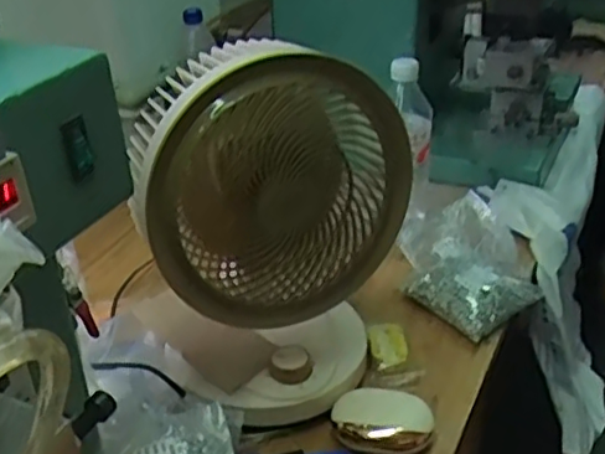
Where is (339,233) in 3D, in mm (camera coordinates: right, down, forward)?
(32, 6, 644)

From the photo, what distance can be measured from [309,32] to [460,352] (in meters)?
0.656

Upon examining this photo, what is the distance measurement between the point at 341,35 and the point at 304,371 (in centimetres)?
63.7

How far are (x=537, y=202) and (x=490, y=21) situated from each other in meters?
0.377

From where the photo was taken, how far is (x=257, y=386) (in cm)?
66.6

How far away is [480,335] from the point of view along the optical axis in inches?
30.56

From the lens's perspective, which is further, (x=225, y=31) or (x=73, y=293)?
(x=225, y=31)

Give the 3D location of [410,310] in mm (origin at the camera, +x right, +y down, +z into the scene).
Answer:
(120, 92, 826)

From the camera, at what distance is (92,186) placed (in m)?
0.373

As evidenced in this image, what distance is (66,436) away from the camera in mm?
280

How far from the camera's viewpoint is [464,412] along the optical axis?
698 mm

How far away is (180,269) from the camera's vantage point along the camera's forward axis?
566mm

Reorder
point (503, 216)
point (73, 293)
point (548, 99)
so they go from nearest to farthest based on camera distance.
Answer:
point (73, 293), point (503, 216), point (548, 99)

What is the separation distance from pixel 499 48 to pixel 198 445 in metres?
0.688

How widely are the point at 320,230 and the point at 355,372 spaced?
5.53 inches

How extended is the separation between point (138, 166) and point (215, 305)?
125mm

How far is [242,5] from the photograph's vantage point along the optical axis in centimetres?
129.2

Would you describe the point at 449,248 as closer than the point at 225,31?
Yes

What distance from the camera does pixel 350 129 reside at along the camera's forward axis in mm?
633

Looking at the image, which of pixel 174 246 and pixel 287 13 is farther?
pixel 287 13

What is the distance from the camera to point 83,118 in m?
0.355

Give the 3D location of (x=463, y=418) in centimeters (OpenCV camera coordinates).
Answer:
(14.8, 17.7, 69.2)

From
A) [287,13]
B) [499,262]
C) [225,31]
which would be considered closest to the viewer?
[499,262]
